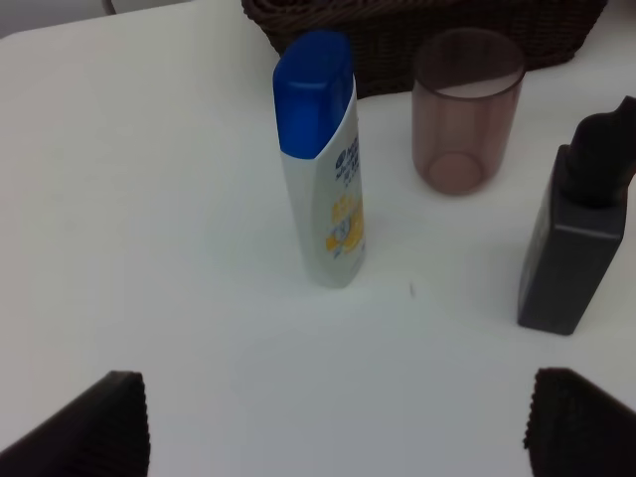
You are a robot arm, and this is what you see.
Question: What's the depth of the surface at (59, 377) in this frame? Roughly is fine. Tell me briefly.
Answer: It's roughly 40 cm from the lens.

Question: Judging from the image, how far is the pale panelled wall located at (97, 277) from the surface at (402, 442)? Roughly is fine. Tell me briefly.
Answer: I can't find the pale panelled wall in this picture.

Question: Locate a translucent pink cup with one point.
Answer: (467, 110)

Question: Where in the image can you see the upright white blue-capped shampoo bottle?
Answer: (323, 160)

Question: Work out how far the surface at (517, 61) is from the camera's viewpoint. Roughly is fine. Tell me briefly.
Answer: Estimated at 38 cm.

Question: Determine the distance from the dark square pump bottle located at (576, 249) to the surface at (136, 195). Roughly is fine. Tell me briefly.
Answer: About 33 cm.

